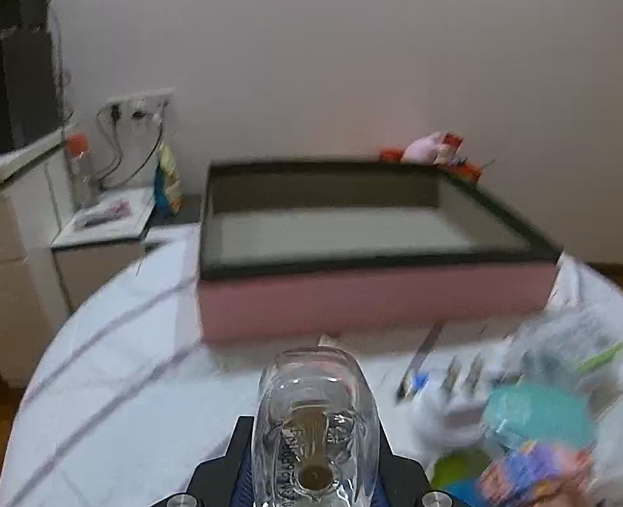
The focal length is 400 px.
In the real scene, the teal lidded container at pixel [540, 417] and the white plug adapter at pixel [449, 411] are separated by 65 mm, point to point.
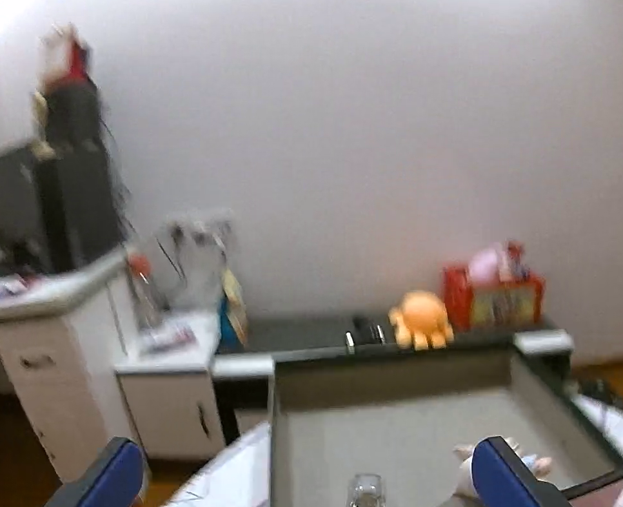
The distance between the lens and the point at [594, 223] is 1363 mm.
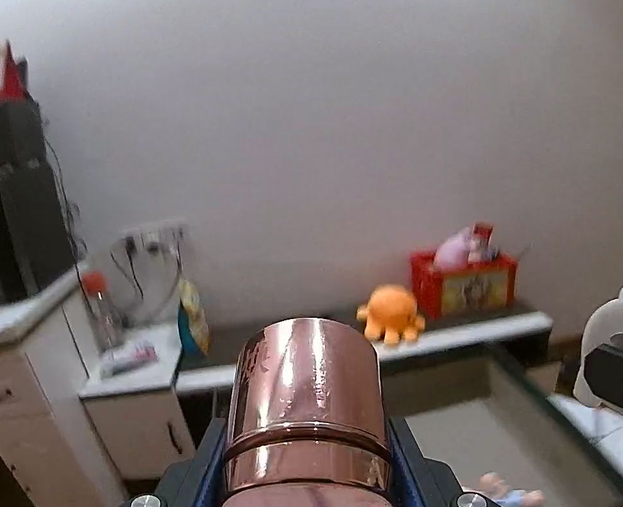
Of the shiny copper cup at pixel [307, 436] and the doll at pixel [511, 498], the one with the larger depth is the doll.
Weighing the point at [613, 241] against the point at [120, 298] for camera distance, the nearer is the point at [120, 298].
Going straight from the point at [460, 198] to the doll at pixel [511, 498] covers 1256 mm.
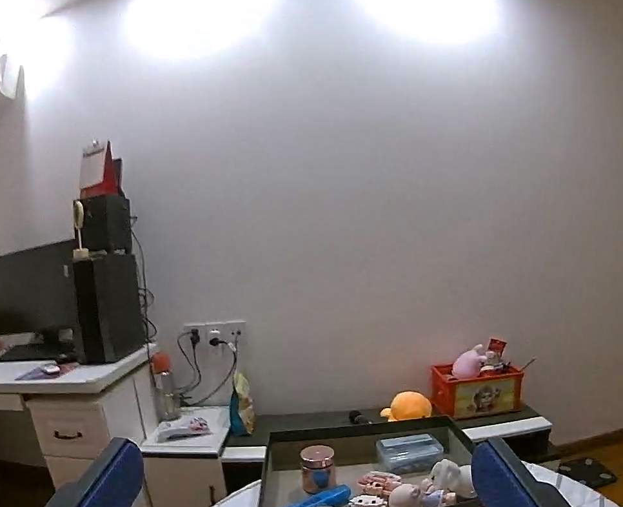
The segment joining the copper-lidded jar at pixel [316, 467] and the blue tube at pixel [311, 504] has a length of 51 mm.
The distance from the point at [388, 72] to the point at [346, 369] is 1226 mm.
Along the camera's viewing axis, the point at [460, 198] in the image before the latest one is 1333 mm out.
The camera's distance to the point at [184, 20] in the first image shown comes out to 1099 mm.
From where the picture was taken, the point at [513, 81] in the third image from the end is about 1232 mm away.
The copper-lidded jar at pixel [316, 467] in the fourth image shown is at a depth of 438 mm.
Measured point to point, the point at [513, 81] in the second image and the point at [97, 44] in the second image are 1486 mm apart.
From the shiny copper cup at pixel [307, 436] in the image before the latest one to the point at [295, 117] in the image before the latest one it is 1213 mm.
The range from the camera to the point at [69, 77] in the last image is 1528 mm.
